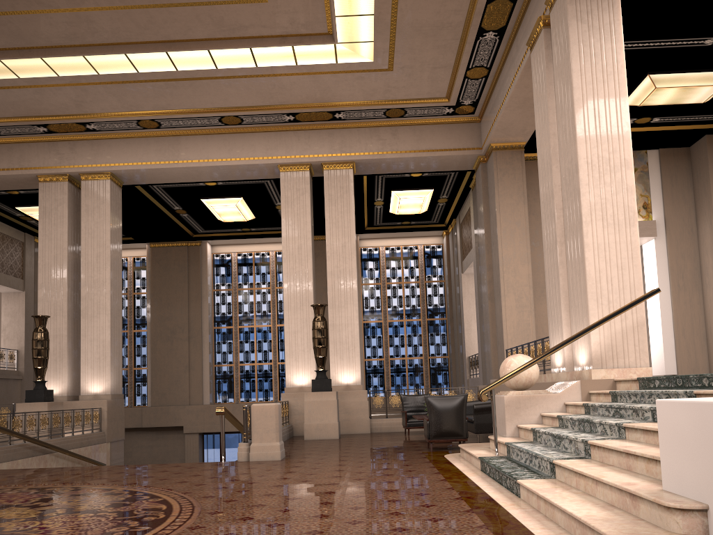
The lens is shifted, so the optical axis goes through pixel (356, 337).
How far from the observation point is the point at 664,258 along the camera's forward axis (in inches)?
560

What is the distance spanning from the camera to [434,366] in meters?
21.4

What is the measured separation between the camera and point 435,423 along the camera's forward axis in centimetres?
909

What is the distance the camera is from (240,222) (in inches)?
780

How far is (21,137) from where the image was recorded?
47.7 feet

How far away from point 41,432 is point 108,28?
784 centimetres

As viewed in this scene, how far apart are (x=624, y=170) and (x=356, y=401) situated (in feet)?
25.4

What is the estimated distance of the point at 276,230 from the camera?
20.9m

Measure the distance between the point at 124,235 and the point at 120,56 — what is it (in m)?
10.2

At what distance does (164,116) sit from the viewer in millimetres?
13749

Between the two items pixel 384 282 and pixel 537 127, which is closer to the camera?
pixel 537 127

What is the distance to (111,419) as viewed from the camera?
14.1 metres

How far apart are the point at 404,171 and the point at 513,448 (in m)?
10.3

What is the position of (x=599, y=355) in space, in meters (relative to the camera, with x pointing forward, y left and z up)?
(7.61, -3.02, -0.22)

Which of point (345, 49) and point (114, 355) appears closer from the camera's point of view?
point (345, 49)

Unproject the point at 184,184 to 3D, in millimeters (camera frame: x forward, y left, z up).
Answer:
(16105, 4524, 4015)

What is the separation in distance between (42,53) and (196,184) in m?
5.16

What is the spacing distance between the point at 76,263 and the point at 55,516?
11.3 metres

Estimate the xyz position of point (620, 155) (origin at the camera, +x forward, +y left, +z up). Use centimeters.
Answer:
(783, -336, 232)

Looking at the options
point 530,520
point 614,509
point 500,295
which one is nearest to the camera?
point 614,509

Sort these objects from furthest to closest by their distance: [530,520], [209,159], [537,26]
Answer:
1. [209,159]
2. [537,26]
3. [530,520]

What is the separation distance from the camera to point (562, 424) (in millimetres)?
6743

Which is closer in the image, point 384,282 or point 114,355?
point 114,355
